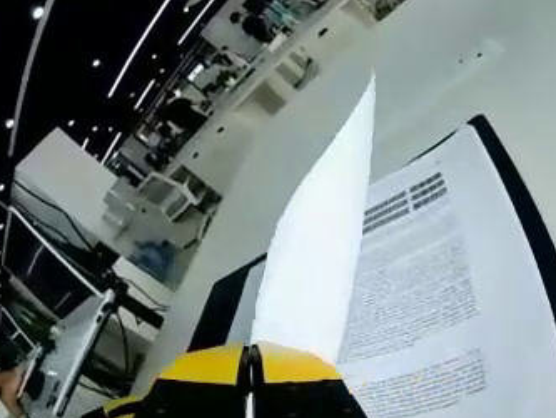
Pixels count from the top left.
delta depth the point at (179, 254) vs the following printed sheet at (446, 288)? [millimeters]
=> 3547 millimetres
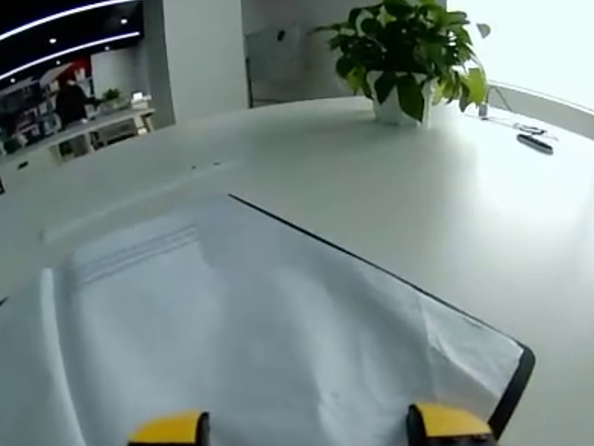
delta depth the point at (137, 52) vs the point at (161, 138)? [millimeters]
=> 4682 millimetres
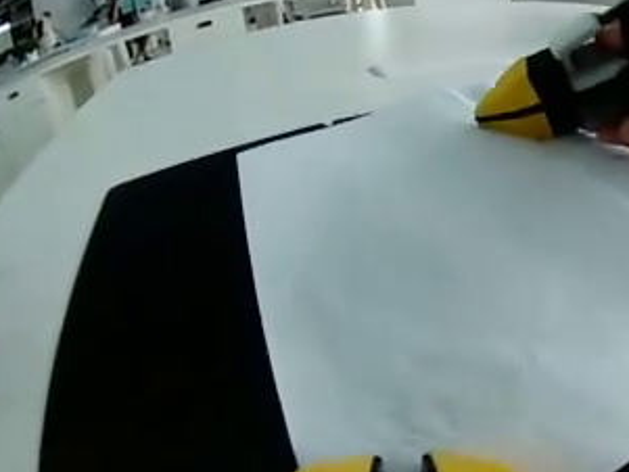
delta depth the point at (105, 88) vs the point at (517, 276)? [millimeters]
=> 596 millimetres
